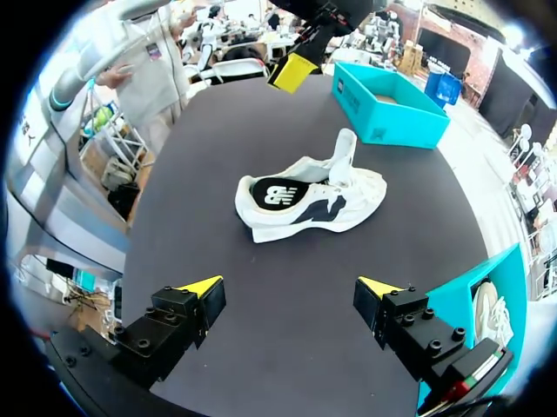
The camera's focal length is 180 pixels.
real distance the point at [167, 169] to the point at [204, 248]: 11.6 inches
distance between the point at [314, 364] and the point at [392, 121]: 22.2 inches
the point at [306, 177] depth: 12.0 inches
the point at [204, 248] camera range: 12.9 inches
the point at [167, 169] observed depth: 17.2 inches
far object the point at [336, 152] vs the point at [392, 121]: the point at [392, 121]
the point at [314, 281] → the point at [306, 177] length: 7.0 inches
viewer distance to the point at [314, 281]: 11.7 inches
